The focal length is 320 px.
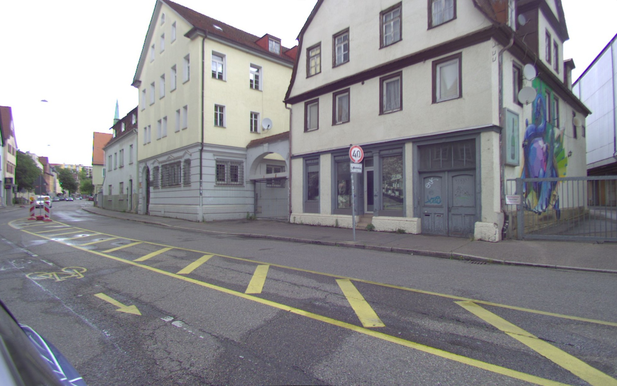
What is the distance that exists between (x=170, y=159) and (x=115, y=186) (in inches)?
651

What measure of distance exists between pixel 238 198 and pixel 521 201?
15.1m

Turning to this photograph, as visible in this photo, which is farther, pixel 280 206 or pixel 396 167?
pixel 280 206

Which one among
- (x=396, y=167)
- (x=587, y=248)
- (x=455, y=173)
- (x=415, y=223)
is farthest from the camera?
(x=396, y=167)

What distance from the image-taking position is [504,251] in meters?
8.95

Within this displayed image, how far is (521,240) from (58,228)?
21.1m

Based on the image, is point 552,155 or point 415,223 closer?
point 415,223

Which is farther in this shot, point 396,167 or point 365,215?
point 365,215

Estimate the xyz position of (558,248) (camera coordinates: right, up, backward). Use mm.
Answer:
(7267, -1558, -9122)

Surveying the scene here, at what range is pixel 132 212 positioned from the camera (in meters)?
28.5

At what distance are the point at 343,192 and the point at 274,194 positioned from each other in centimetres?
833

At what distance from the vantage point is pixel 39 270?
6800 millimetres

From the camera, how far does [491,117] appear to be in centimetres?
1038

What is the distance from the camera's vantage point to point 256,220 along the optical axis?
68.0ft

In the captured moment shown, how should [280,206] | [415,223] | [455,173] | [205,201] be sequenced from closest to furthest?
1. [455,173]
2. [415,223]
3. [205,201]
4. [280,206]

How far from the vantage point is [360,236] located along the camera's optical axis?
1241cm

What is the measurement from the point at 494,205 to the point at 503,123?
107 inches

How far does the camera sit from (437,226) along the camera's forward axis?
11921 millimetres

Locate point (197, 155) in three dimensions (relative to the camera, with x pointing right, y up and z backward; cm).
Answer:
(-632, 208, -1899)

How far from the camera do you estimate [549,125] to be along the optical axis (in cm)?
1466

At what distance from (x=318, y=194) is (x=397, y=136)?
16.2 ft

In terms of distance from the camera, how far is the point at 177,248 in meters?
9.94

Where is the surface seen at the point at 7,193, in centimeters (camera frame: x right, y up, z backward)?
(-4326, -20, -4680)
